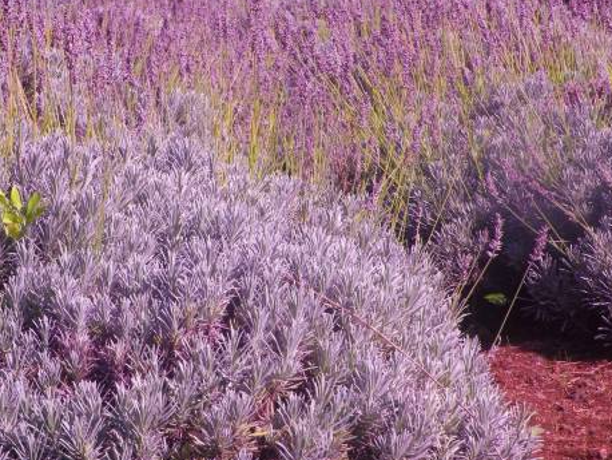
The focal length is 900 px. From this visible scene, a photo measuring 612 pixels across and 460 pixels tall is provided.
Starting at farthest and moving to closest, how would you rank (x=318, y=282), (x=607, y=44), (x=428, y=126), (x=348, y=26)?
(x=348, y=26), (x=607, y=44), (x=428, y=126), (x=318, y=282)

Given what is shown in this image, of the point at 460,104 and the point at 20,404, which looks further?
the point at 460,104

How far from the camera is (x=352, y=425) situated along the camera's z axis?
227cm

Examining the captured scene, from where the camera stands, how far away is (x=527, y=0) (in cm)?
588

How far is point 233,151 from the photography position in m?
4.09

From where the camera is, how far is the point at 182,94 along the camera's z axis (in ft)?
16.2

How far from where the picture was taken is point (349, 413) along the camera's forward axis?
219 cm

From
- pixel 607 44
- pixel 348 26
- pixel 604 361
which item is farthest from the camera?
pixel 348 26

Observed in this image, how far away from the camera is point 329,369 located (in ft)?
7.83

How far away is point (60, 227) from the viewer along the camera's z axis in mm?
2815

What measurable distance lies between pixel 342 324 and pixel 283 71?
2.96 metres

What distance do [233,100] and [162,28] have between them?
3.95 feet

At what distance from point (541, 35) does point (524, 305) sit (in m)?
2.46

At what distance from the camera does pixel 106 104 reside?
173 inches

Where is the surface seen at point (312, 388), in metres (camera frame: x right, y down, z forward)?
(0.02, 0.44, 2.48)

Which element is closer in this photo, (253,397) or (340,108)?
(253,397)

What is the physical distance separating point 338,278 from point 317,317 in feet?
0.79

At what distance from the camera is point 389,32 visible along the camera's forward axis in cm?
550

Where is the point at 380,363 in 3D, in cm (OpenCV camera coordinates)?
(19, 35, 237)

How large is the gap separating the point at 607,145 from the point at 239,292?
2.48 meters

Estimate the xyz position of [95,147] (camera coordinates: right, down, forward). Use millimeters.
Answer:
(-851, -332, 3619)

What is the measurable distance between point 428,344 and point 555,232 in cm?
151

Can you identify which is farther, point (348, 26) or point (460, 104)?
point (348, 26)
